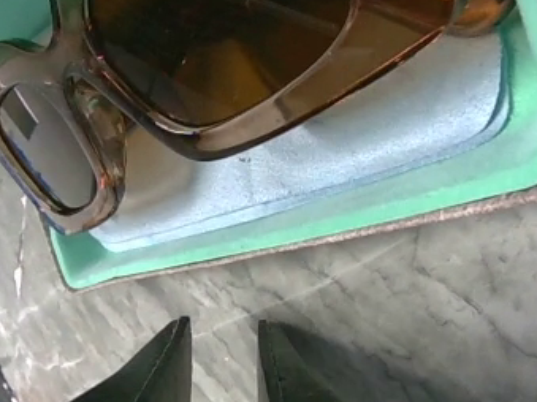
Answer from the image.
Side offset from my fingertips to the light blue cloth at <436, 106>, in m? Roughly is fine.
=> Right 0.03 metres.
